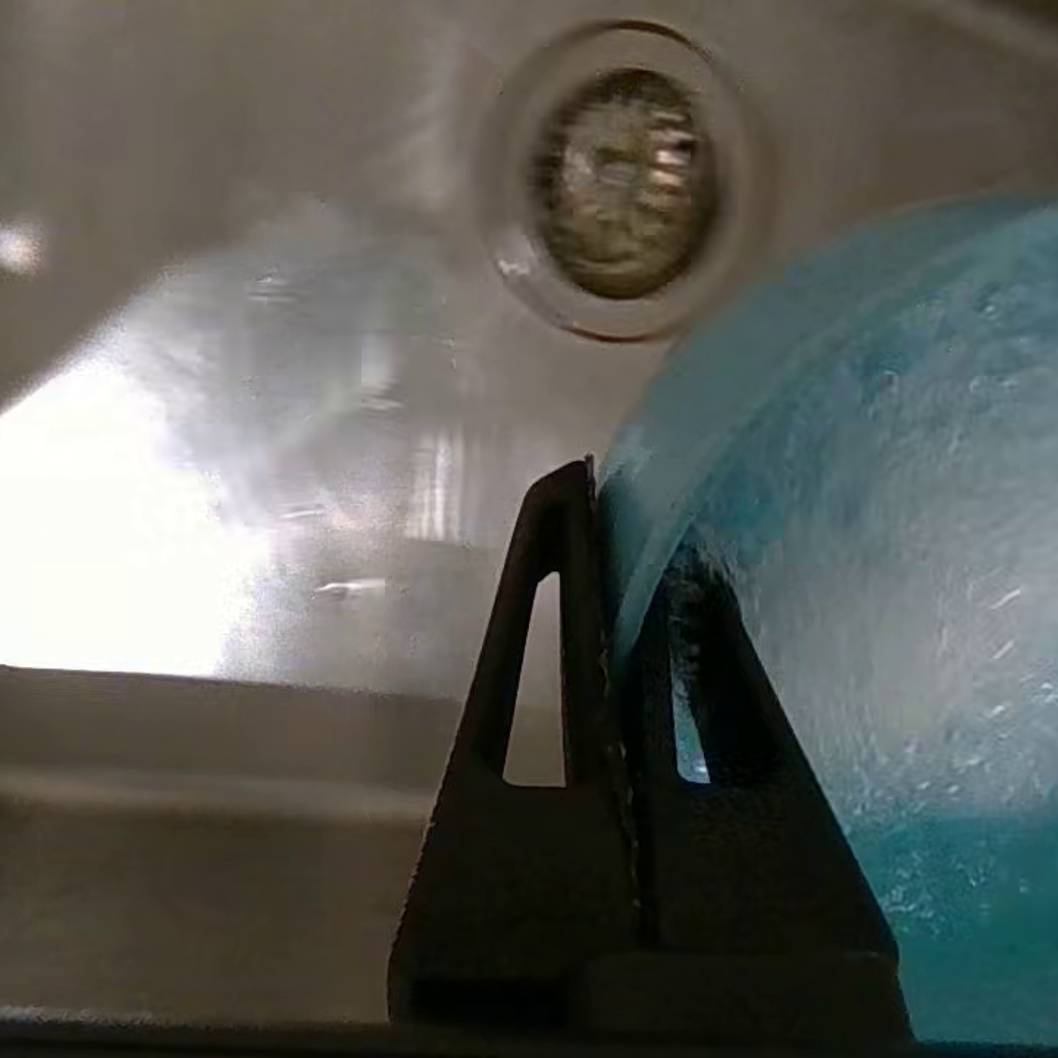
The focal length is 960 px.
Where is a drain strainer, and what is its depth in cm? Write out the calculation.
Location: (623, 166)
Edges: (503, 274), (732, 92)
Apparent size = √((732 - 503)² + (274 - 92)²) = 293 px
Real size ≈ 11.1 cm
Distance = focal length · real size / apparent size = 960 · 11.1 / 293 = 36.4 cm
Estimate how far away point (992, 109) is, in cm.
39.0
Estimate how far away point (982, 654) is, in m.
0.162
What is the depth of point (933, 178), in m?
0.390
